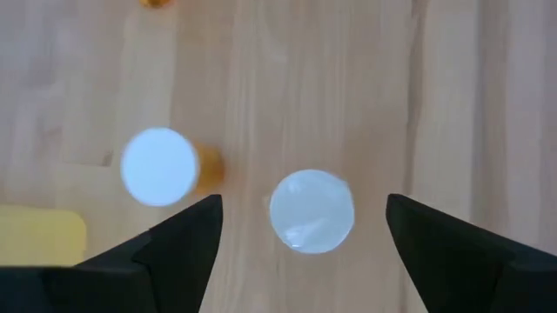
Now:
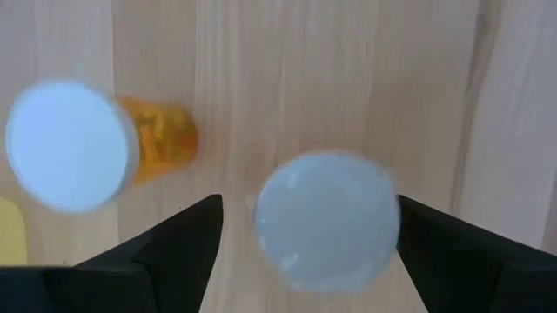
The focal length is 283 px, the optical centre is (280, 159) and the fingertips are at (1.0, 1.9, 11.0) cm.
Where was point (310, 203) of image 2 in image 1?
[303, 200]
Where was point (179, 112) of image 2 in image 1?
[213, 150]
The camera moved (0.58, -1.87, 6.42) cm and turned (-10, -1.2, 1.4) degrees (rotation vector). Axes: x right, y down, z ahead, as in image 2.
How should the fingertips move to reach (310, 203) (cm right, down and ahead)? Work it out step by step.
In image 1: (303, 200)
Lens distortion: small
With the camera's turn undone = (303, 200) rotated by (10, 1.2, -1.4) degrees = (309, 150)
Shift in y = 150 - 203 = -53 px
Pixels from centre = 150 - 159 = -9 px
Depth = (focal length × move down - pixels from centre × move ahead) / shift = (283 × (-1.87) - (-9) × 6.42) / (-53) = (-529.21 - (-57.78)) / (-53) = -471.43 / (-53) = 8.9 cm
Right of the camera = (x - centre x) × depth / focal length = (310 - 280) × 8.9 / 283 = 0.9 cm
Down from the camera = (y - centre y) × depth / focal length = (203 - 159) × 8.9 / 283 = 1.4 cm
Offset = (right, down, depth) - fingertips = (0.9, 1.4, 8.9) - (1.0, 1.9, 11.0) = (-0.1, -0.5, -2.1) cm
Would the fingertips close on that exact spot? maybe
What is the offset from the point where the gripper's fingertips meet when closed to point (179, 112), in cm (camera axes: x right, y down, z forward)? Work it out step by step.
In image 1: (213, 150)
Lens distortion: small
With the camera's turn undone = (213, 150) rotated by (10, 1.2, -1.4) degrees = (217, 102)
Shift in x = 217 - 179 = 38 px
Pixels from centre = 217 - 280 = -63 px
Depth = (focal length × move right - pixels from centre × move ahead) / shift = (283 × 0.58 - (-63) × 6.42) / 38 = (164.14 - (-404.46)) / 38 = 568.6 / 38 = 15.0 cm
Right of the camera = (x - centre x) × depth / focal length = (179 - 280) × 15.0 / 283 = -5.4 cm
Down from the camera = (y - centre y) × depth / focal length = (112 - 159) × 15.0 / 283 = -2.5 cm
Offset = (right, down, depth) - fingertips = (-5.4, -2.5, 15.0) - (1.0, 1.9, 11.0) = (-6.4, -4.4, 4.0) cm
Would the fingertips close on that exact spot? no
